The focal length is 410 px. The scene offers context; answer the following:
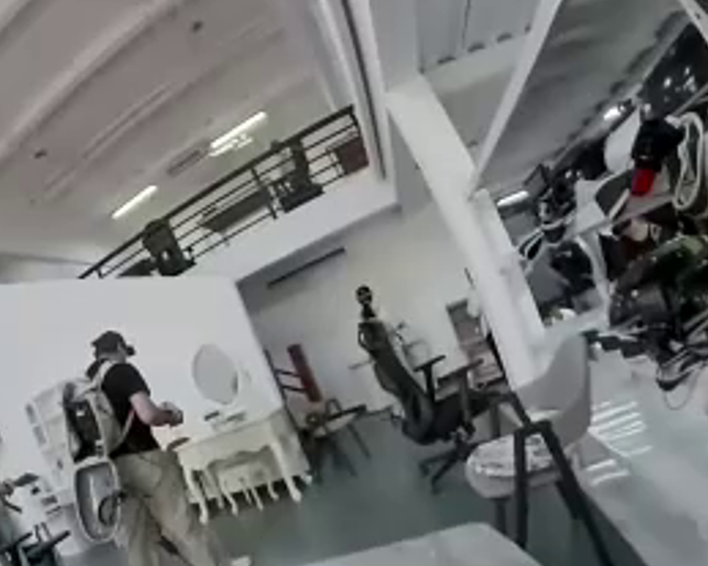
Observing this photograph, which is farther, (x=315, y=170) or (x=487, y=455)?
(x=315, y=170)

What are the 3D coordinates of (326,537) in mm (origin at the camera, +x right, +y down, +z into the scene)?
(-92, 1533, 2233)

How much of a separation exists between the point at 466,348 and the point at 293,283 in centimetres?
242.6

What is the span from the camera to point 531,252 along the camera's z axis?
5.224ft

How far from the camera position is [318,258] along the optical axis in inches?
224.16

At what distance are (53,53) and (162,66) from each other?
167.8 centimetres

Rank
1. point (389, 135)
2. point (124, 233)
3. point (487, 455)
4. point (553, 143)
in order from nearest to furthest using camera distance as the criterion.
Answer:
point (487, 455)
point (553, 143)
point (389, 135)
point (124, 233)

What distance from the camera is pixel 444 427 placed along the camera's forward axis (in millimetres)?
2502

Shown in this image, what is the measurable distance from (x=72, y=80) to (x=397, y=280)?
5.41 metres

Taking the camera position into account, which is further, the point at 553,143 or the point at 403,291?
the point at 403,291

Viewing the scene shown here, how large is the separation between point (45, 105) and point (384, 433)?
6647 mm

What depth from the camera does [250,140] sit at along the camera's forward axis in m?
8.35

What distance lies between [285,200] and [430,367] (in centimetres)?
336.7

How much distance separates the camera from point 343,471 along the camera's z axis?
3514 mm

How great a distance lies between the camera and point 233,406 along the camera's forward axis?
3.54 m

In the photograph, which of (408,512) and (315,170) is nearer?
(408,512)

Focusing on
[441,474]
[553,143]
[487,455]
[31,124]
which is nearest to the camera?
[487,455]

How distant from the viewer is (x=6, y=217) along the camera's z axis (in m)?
5.94

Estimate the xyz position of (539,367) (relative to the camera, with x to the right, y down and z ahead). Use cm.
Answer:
(111.1, 44.7, 246.7)

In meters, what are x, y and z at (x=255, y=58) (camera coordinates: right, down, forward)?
(-1.452, -3.909, 6.979)

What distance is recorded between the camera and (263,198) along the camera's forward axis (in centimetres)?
556.9

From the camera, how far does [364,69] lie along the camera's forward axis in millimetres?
2890

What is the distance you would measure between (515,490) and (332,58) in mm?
6613
